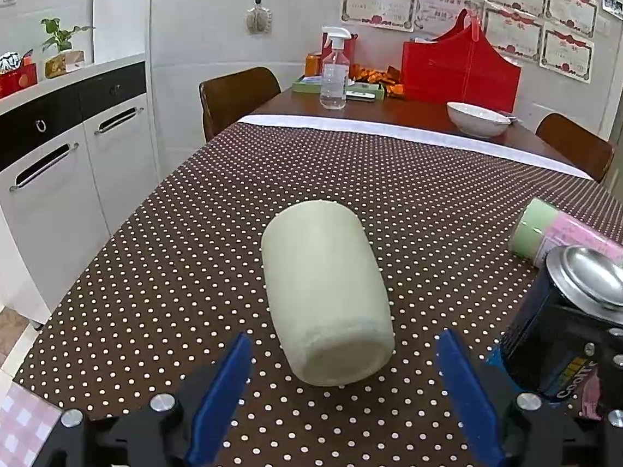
The physical width of the pale cream cup at (324, 292) comes out to 2.8 inches.
Tip to tip, the pale cream cup at (324, 292) measures about 4.9 inches.
